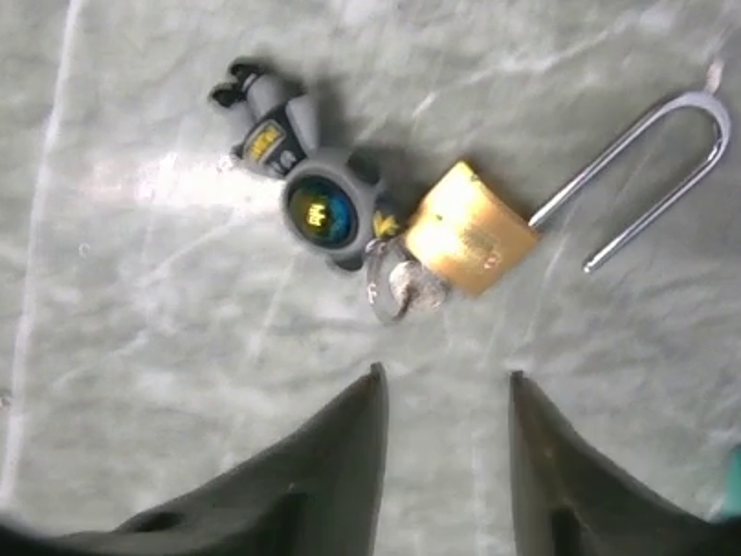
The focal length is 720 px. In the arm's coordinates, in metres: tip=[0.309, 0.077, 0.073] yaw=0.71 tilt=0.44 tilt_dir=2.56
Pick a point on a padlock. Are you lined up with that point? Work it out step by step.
Padlock: pixel (463, 233)
Spot straight below the gripper: (477, 288)
Error right in the picture ≈ -0.004 m
Error up in the picture ≈ 0.015 m
Picture right, in the arm's axes = (cos(yaw), sin(yaw)) = (cos(0.71), sin(0.71)) = (0.758, 0.652)
Picture up, in the arm's axes = (-sin(yaw), cos(yaw)) = (-0.652, 0.758)
Move = error right × picture right + error up × picture up = -0.004 × (0.758, 0.652) + 0.015 × (-0.652, 0.758) = (-0.013, 0.009) m
Goal = tip + move = (0.309, 0.077) + (-0.013, 0.009) = (0.296, 0.086) m
Distance to move = √((-0.013)² + 0.009²) = 0.016 m
Lined up (within 0.02 m)? 0.016 < 0.02, so yes
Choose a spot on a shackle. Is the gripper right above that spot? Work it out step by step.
Shackle: pixel (699, 100)
Spot straight below the gripper: (477, 288)
Error right in the picture ≈ 0.054 m
Error up in the picture ≈ 0.049 m
Picture right, in the arm's axes = (cos(yaw), sin(yaw)) = (cos(0.71), sin(0.71)) = (0.758, 0.652)
Picture up, in the arm's axes = (-sin(yaw), cos(yaw)) = (-0.652, 0.758)
Move = error right × picture right + error up × picture up = 0.054 × (0.758, 0.652) + 0.049 × (-0.652, 0.758) = (0.009, 0.072) m
Goal = tip + move = (0.309, 0.077) + (0.009, 0.072) = (0.318, 0.149) m
Distance to move = √(0.009² + 0.072²) = 0.073 m
Lined up (within 0.02 m)? 0.073 ≥ 0.02, so no
